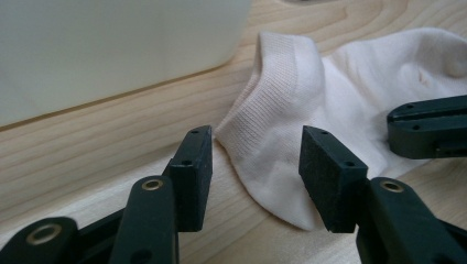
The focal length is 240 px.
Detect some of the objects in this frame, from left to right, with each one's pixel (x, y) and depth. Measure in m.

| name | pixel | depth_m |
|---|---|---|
| white plastic container | [56, 55] | 0.086 |
| white sock | [349, 92] | 0.146 |

